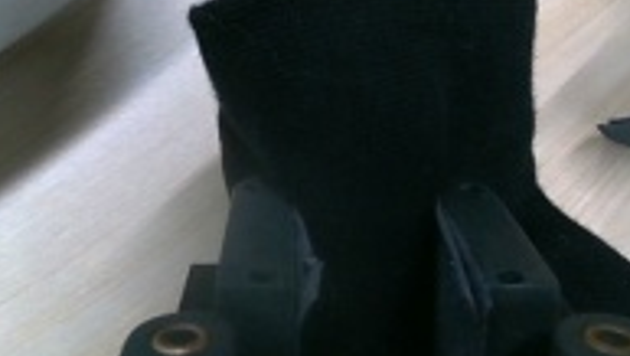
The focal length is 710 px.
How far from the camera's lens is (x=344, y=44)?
8.7cm

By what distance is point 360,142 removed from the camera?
91mm

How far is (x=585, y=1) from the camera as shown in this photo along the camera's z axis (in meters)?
0.212

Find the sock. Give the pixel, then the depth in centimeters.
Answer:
[367,168], 9.2 centimeters

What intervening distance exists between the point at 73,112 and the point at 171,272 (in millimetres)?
44

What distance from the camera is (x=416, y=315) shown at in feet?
0.316

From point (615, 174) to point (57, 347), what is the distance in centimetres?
15.8

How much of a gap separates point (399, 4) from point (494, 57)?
0.015 metres

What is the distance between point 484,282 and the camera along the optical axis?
76 millimetres

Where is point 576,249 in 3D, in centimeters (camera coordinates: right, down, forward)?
(3.8, 1.1, 10.5)

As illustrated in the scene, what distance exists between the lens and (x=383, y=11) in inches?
3.41

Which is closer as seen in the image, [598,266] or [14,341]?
[598,266]

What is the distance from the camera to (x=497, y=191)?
0.102 m

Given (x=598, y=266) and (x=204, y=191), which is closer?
(x=598, y=266)

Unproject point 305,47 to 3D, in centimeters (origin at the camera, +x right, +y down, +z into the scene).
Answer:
(-0.1, -1.6, 8.7)

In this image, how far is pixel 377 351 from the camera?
9.6 centimetres

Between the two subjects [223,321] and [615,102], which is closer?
[223,321]
